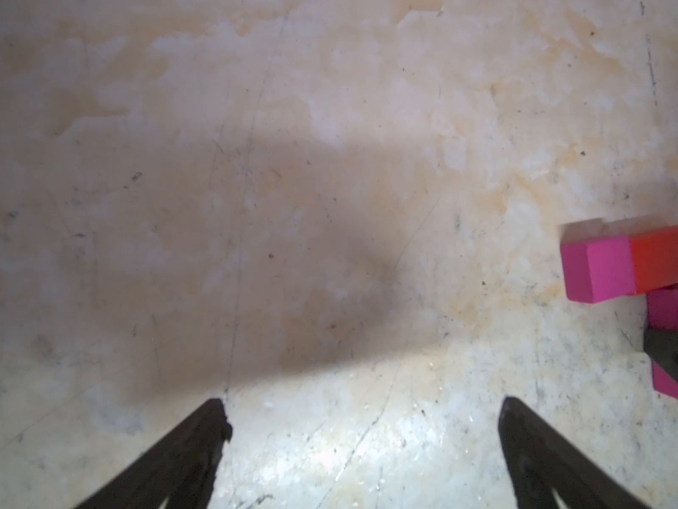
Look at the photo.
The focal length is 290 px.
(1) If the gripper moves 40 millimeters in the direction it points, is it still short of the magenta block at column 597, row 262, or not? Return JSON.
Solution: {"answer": true}
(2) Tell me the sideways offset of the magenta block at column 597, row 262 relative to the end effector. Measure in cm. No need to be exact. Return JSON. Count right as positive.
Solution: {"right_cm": 12}
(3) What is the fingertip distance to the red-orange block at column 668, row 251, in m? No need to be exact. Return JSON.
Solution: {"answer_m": 0.19}
